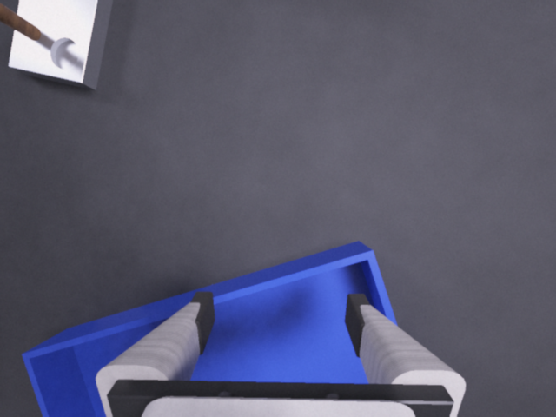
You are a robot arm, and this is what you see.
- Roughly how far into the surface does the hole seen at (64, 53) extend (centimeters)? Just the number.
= 0.4
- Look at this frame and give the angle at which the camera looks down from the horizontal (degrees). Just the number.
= 85
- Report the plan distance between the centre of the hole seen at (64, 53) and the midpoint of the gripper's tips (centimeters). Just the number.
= 24.4
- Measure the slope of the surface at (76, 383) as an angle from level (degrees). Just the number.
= 90
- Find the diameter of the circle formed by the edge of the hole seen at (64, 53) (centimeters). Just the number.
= 2.4
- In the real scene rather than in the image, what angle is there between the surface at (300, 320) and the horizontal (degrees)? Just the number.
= 0
